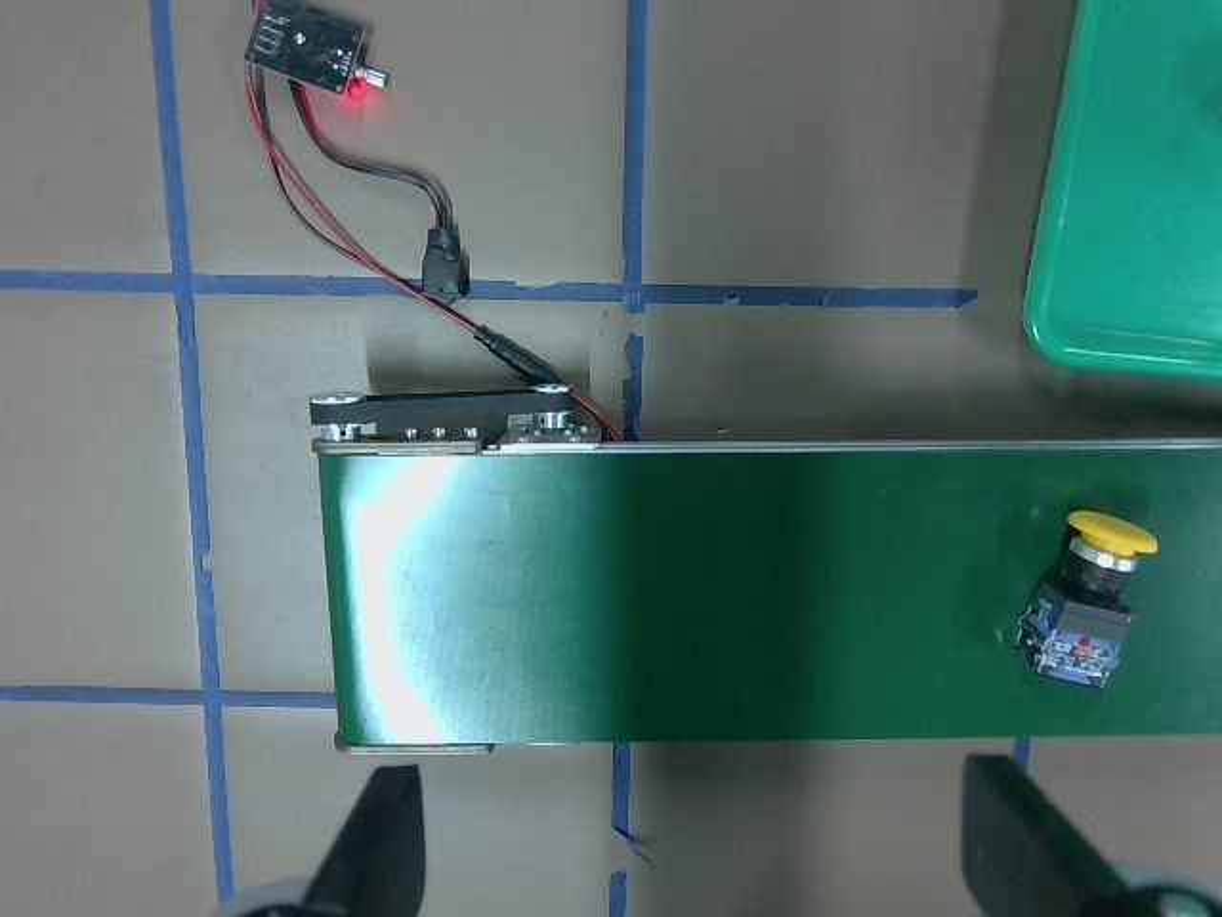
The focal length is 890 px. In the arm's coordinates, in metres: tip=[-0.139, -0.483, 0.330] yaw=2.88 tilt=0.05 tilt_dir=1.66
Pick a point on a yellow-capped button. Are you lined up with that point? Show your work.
Yellow-capped button: pixel (1114, 535)
Where the gripper would land: (636, 493)
Gap right in the picture ≈ 0.222 m
Gap up in the picture ≈ -0.022 m
Picture right, in the arm's axes = (cos(yaw), sin(yaw)) = (cos(2.88), sin(2.88)) = (-0.966, 0.259)
Picture up, in the arm's axes = (-sin(yaw), cos(yaw)) = (-0.259, -0.966)
Move = gap right × picture right + gap up × picture up = 0.222 × (-0.966, 0.259) + (-0.022) × (-0.259, -0.966) = (-0.209, 0.079) m
New position = tip + move = (-0.139, -0.483) + (-0.209, 0.079) = (-0.348, -0.404) m
Distance to move = √((-0.209)² + 0.079²) = 0.223 m
Lined up (within 0.02 m)? 0.223 ≥ 0.02, so no
